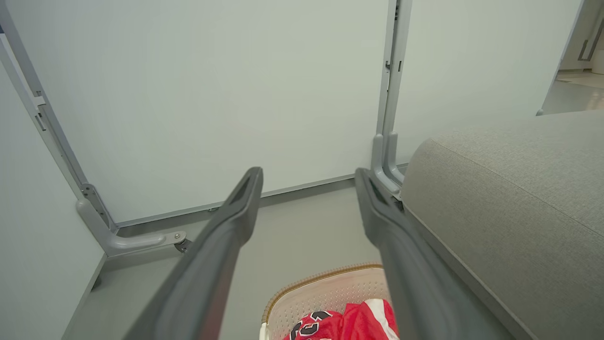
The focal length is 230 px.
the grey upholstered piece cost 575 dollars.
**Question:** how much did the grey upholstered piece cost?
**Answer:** it cost 575 dollars.

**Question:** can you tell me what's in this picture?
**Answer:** two gripper fingers reach over a light basket holding red and white fabric, with white panels on metal frames behind and a light grey upholstered piece on the right.

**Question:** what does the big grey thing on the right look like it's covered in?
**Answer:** woven fabric

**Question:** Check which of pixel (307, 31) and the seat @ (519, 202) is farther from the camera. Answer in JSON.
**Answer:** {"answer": "pixel (307, 31)"}

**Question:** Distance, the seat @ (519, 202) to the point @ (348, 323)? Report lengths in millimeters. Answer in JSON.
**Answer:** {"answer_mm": 384}

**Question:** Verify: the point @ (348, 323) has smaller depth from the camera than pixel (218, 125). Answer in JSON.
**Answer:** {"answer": true}

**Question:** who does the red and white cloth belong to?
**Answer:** i can't tell who owns it from the photo.

